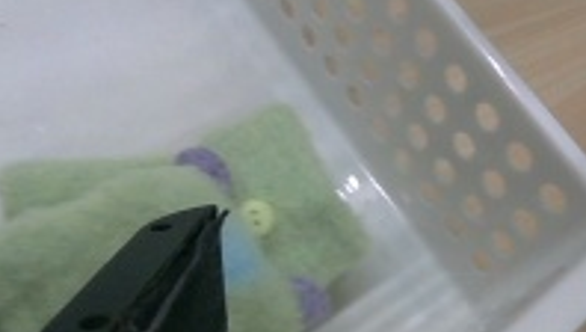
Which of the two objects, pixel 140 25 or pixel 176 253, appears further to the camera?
pixel 140 25

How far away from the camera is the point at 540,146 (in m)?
0.166

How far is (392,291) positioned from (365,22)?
0.304 ft

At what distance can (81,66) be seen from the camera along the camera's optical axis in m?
0.247

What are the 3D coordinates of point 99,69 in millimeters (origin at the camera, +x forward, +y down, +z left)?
(247, -35, 69)

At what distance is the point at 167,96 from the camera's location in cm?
24.7

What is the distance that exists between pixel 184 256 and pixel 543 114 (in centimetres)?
11.5

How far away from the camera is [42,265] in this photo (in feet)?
0.488

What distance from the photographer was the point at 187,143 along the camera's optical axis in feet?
0.780

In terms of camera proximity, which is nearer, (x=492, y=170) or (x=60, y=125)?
(x=492, y=170)

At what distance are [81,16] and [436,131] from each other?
0.144 m

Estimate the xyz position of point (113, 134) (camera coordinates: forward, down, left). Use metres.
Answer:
(0.235, -0.011, 0.061)

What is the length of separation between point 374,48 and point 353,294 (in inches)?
3.29

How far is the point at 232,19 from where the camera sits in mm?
270

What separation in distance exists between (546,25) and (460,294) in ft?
0.513

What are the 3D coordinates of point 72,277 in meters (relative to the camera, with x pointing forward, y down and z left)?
(0.151, 0.025, 0.049)

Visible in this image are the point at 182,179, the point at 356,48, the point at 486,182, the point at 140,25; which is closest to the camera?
the point at 182,179

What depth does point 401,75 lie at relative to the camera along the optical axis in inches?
8.12

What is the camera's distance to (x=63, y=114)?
0.236m

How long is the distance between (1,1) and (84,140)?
67 mm

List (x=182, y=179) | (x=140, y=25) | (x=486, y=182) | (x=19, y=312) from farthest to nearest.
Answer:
1. (x=140, y=25)
2. (x=486, y=182)
3. (x=182, y=179)
4. (x=19, y=312)

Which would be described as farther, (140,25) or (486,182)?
(140,25)

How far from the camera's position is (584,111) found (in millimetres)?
282
